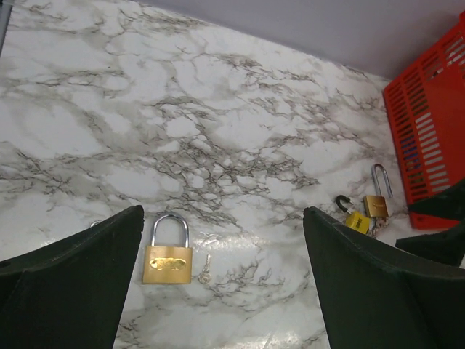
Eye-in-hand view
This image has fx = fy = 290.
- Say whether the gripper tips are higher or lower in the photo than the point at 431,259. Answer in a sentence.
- The gripper tips are higher in the photo.
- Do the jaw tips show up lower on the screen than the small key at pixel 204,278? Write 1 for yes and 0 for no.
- 0.
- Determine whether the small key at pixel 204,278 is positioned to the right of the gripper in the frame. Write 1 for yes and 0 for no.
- 0
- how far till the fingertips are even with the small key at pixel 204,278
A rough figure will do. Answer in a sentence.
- The approach-axis offset between the TCP and the small key at pixel 204,278 is 0.08 metres.
